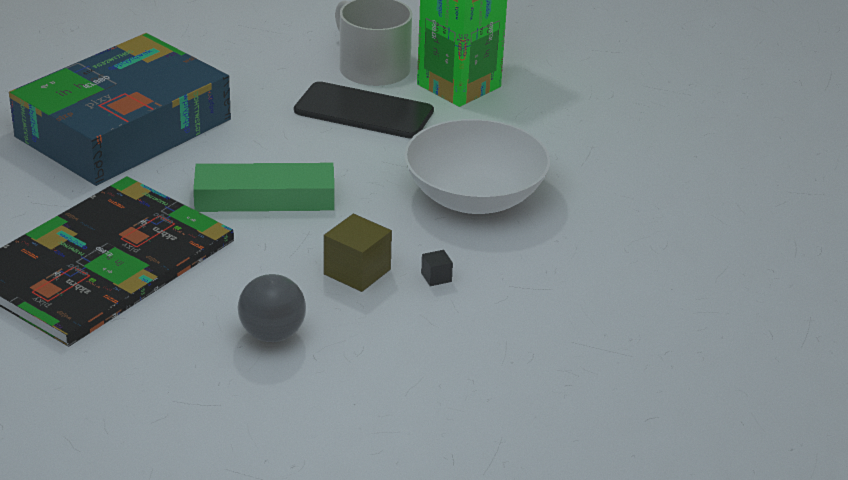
<question>What is the direct line distance between the block located at (264, 187) and the spot at (433, 263)?</question>
<answer>0.7 feet</answer>
<question>Would you say the ball located at (271, 308) lies more than 7.8 feet from where the camera is? Answer yes or no.</question>
<answer>No</answer>
<question>Using depth, how far is the ball located at (271, 308) from the spot at (517, 2)?</question>
<answer>2.7 feet</answer>
<question>Taking depth into account, what's the distance between the spot at (349, 135) and the spot at (433, 269)?</question>
<answer>1.0 feet</answer>
<question>Need the farther of the spot at (433, 269) and the spot at (517, 2) from the camera.</question>
<answer>The spot at (517, 2)</answer>
<question>What's the distance to the block located at (264, 187) from the camera position?</question>
<answer>5.8 feet</answer>
